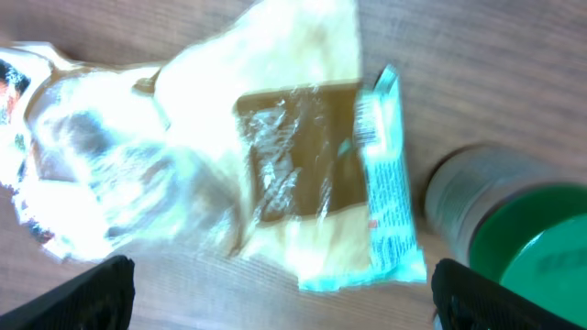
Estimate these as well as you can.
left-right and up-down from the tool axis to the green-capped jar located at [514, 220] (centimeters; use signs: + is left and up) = (-9.0, +0.1)
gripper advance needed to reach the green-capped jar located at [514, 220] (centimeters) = 2.8
